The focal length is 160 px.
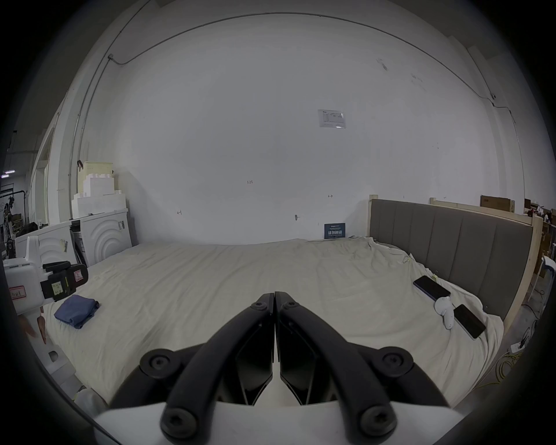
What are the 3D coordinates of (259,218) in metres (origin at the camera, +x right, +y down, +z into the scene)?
(-0.142, -0.031, 1.247)

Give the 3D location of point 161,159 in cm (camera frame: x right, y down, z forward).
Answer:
(-104.6, -56.7, 116.9)

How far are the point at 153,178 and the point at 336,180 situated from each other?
160.5cm

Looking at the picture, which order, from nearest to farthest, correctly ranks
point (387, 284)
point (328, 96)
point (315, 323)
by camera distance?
1. point (315, 323)
2. point (387, 284)
3. point (328, 96)

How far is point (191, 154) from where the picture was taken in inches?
45.89

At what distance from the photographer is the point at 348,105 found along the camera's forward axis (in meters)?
1.07

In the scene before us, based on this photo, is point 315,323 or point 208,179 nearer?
point 315,323

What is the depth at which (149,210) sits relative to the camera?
1.25m

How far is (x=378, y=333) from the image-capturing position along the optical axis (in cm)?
32.0

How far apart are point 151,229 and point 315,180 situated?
1.55 m

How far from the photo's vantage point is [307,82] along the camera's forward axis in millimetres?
1043

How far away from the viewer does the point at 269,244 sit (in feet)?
3.77

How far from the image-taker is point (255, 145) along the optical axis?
115.5 centimetres

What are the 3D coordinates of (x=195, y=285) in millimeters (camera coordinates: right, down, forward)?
(-343, 261, 601)

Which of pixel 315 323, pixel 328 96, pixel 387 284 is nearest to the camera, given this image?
pixel 315 323

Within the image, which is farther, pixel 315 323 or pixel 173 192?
pixel 173 192

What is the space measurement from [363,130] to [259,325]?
1509 millimetres

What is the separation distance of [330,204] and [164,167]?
57.38 inches

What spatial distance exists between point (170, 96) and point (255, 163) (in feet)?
3.87

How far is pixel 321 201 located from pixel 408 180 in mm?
898

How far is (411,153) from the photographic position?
1125 mm

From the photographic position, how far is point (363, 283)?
0.56m

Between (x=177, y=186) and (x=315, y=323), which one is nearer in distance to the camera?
(x=315, y=323)
